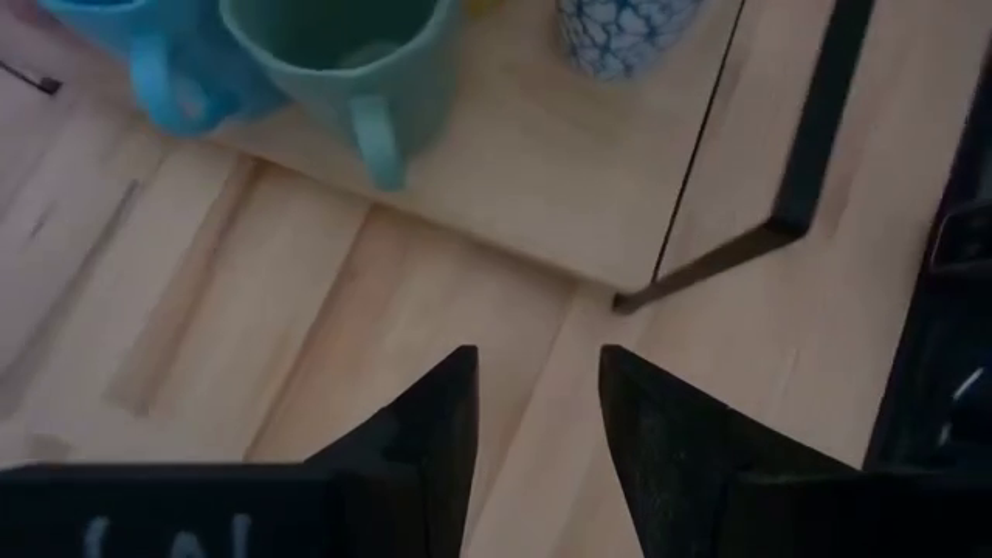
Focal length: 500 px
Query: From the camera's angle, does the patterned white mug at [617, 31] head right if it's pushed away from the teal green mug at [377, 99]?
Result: Yes.
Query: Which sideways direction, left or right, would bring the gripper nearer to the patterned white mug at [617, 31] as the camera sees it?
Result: Right.
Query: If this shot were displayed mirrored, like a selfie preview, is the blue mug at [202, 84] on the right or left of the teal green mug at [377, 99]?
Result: Right.
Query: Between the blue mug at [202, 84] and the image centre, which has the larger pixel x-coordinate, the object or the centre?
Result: The centre.
